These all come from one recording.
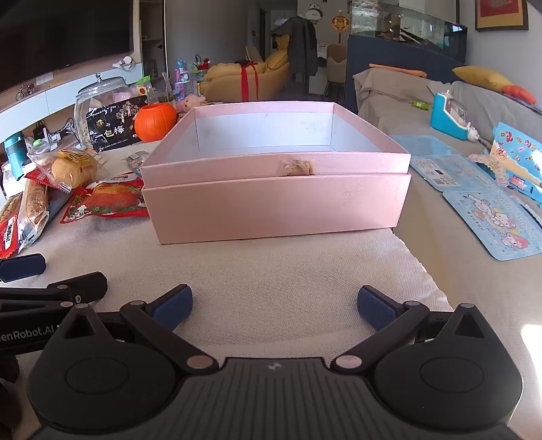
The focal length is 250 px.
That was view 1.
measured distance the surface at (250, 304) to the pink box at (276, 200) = 7.2 cm
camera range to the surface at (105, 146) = 70.8 cm
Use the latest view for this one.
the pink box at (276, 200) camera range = 17.2 cm
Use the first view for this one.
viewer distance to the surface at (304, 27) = 144.8 cm
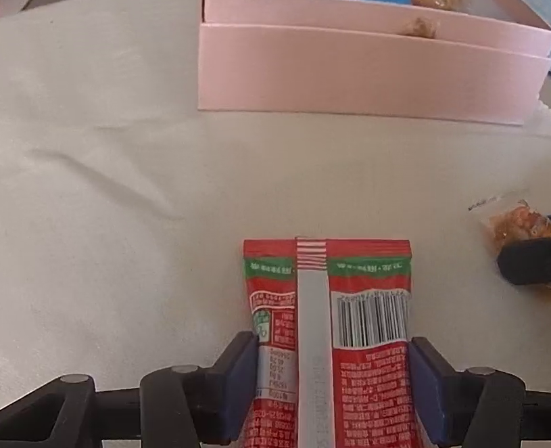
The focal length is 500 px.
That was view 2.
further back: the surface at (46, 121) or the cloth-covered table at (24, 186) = the surface at (46, 121)
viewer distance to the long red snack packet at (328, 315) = 15.9 cm
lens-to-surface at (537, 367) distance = 17.3 cm
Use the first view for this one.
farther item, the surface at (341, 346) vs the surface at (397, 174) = the surface at (397, 174)
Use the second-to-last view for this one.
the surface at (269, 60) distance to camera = 173.5 cm
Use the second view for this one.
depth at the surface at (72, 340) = 16.4 cm
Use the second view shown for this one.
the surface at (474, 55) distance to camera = 24.6 cm
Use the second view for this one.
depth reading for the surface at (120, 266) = 18.7 cm
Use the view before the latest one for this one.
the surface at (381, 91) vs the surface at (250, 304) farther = the surface at (381, 91)
